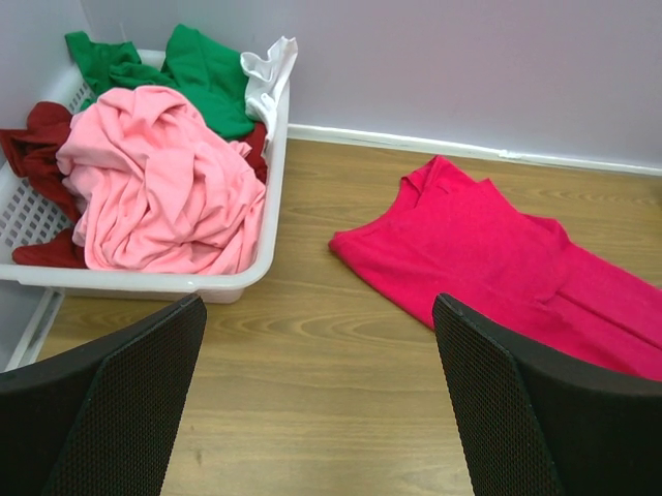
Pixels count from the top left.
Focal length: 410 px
Best lateral move for the gripper to line up with the white basket at 31,219: left.
For it to be horizontally centred in the picture, the cloth at 173,196 would have to travel to the right.
to get centred horizontally in the frame, the crimson fabric at 451,237 needs to go left.
Pushing the crimson fabric at 451,237 to the cloth at 173,196 moves it, in depth from the camera, closer
